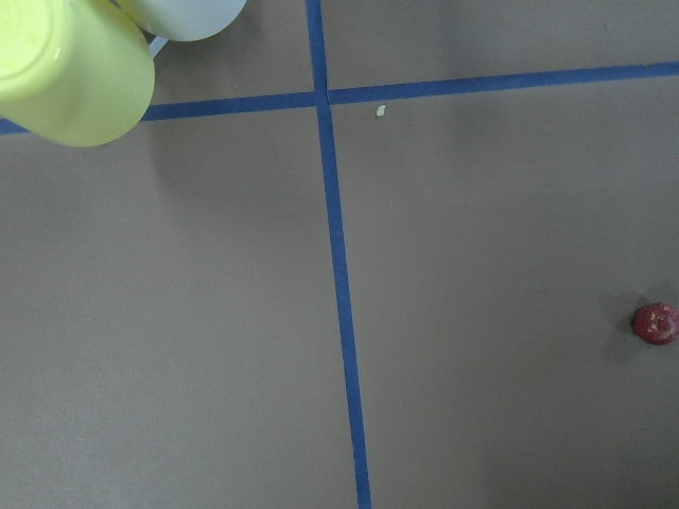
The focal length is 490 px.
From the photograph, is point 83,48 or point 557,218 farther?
point 557,218

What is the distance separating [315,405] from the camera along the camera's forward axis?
36.2 centimetres

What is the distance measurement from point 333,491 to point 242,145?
26.2 cm

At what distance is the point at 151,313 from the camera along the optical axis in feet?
1.130

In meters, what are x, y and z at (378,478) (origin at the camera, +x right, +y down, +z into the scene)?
(0.029, 0.168, 0.373)

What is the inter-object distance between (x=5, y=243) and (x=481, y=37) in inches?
13.92

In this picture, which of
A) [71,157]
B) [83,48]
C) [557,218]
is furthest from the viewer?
[557,218]

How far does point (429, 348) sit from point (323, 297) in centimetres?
8.8

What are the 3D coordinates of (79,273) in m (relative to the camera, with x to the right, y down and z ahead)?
(-0.178, 0.011, 0.337)

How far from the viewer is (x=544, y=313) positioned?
0.370m

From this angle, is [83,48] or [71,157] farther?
[71,157]

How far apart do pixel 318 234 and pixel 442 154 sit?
0.344ft

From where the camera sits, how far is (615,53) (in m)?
0.352

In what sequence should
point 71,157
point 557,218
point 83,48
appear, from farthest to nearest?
point 557,218 > point 71,157 > point 83,48

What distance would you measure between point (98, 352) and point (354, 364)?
7.12 inches

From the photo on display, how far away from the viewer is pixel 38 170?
1.073 feet

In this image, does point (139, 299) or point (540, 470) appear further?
point (540, 470)

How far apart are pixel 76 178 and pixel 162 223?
0.063 metres

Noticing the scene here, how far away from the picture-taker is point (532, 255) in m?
0.364

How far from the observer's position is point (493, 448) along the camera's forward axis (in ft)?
1.242

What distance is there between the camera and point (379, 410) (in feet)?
1.205

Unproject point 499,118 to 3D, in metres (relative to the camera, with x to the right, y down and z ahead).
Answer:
(0.113, -0.099, 0.351)

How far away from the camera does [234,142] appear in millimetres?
337
